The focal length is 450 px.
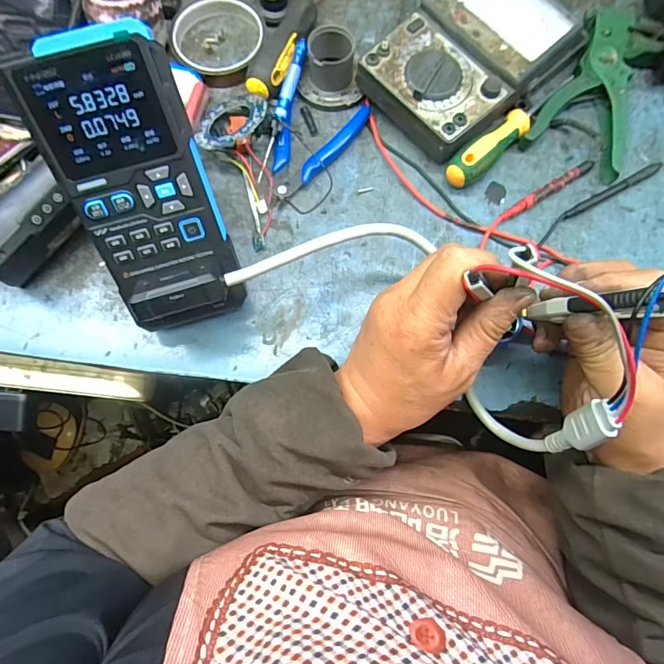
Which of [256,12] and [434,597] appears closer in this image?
[434,597]

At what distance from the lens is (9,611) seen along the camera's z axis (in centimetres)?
21.3

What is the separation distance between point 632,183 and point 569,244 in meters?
0.078

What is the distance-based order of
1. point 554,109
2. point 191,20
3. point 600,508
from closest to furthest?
point 600,508, point 554,109, point 191,20

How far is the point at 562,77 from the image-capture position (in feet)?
1.411

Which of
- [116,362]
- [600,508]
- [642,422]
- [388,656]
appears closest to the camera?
[388,656]

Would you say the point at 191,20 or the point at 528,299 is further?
the point at 191,20

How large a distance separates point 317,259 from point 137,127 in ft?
0.534

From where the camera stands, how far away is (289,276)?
380 millimetres

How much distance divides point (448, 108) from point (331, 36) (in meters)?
0.126

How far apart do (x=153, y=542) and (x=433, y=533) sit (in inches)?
7.30

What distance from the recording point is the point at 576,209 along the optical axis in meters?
0.387

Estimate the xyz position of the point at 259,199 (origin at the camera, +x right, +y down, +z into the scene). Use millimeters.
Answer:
(-62, -112, 392)

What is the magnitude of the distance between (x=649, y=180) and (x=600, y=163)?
1.74 inches

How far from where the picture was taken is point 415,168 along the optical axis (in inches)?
16.06

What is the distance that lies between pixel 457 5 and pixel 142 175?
0.998 feet

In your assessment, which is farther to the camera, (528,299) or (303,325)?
(303,325)

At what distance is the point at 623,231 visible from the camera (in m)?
0.391

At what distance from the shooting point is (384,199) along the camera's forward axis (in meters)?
0.400

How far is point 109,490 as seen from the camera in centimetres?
29.6

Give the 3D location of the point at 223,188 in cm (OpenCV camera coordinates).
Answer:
(-9.5, -12.5, 40.2)

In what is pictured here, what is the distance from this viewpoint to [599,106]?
1.377 ft

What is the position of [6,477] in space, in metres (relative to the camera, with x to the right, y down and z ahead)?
(-0.828, 0.371, 1.119)
